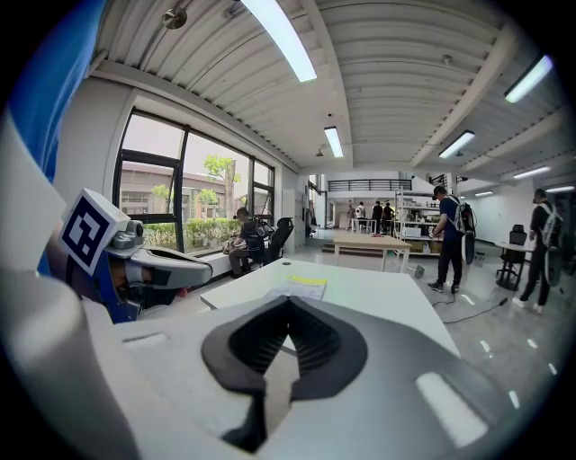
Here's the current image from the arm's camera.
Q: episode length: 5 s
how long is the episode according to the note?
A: 5 s
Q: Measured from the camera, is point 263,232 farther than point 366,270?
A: Yes.
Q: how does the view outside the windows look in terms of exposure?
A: It's bright, with the sky washed out to near white.
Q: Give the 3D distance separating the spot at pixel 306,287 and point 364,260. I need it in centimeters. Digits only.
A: 328
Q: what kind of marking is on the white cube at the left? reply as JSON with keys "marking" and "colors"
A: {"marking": "square fiducial-style tag", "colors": ["dark blue", "white"]}
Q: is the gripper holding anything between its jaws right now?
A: No, the jaws have nothing between them.
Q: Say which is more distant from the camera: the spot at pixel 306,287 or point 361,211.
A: point 361,211
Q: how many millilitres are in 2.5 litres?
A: There are 2500 millilitres in 2.5 litres.
